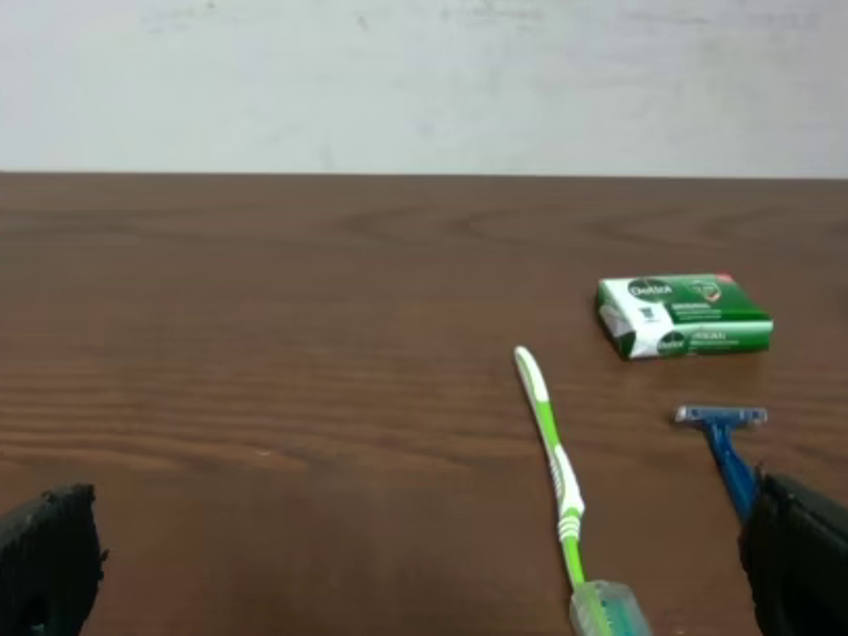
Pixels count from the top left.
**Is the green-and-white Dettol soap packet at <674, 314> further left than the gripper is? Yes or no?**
no

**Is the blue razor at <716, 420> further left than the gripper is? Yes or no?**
no

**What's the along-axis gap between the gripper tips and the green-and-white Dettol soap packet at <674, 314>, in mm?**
265 mm

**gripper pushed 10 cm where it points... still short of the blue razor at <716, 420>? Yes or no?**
yes

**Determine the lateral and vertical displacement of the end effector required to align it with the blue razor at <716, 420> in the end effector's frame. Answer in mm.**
right 155 mm, down 142 mm

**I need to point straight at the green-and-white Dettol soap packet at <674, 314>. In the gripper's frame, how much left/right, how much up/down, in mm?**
right 152 mm, down 117 mm

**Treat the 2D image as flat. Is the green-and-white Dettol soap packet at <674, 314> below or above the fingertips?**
above

